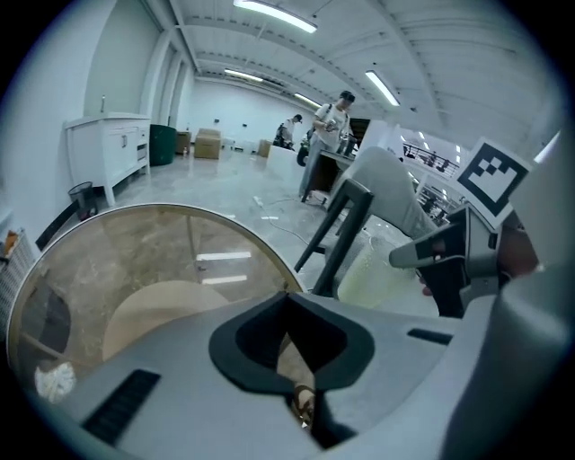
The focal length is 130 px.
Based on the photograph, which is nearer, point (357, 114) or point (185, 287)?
point (185, 287)

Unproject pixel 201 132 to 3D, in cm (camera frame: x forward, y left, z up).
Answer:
(254.3, 200.2, 226.6)

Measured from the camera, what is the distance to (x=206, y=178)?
1.676 metres

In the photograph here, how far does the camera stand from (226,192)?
4.828 ft

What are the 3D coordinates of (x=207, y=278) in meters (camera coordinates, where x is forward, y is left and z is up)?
(0.389, 0.255, -0.169)

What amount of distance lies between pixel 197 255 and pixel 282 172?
2.667 metres

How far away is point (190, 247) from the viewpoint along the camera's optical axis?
0.367 meters

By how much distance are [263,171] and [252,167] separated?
0.284 meters

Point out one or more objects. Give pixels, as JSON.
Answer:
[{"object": "cup", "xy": [373, 270]}]

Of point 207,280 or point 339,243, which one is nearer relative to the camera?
point 339,243

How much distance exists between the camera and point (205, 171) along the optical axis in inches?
76.00

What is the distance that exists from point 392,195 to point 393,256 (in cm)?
48.4

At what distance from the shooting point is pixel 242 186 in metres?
1.759

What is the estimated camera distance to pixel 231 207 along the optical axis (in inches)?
48.31

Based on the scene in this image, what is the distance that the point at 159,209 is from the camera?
11.43 inches

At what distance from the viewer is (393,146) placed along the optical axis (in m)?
3.323

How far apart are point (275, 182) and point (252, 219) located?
4.454 feet

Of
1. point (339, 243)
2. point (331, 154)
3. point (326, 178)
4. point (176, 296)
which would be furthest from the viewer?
point (326, 178)
